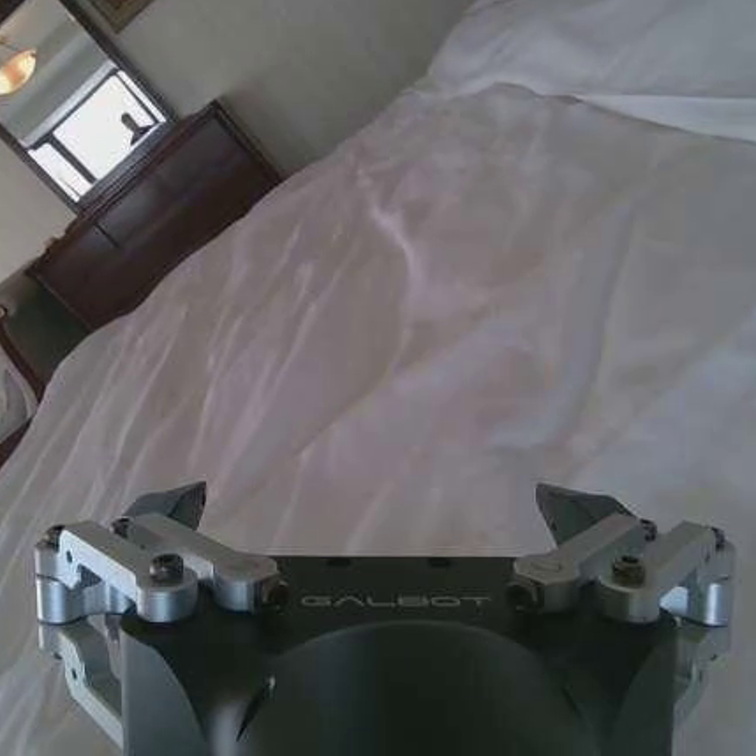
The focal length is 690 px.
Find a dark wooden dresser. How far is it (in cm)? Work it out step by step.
Pixel: (200, 178)
Edges: (62, 300), (246, 136)
Span in the image = sqrt((246 - 62)^2 + (300 - 136)^2) = 246 px
Physical span ≈ 109.6 cm
Distance = focal length * physical span / span in the image = 690 * 109.6 / 246 = 307.4 cm
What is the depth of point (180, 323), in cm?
112.8
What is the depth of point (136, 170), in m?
2.917
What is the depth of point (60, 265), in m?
3.018
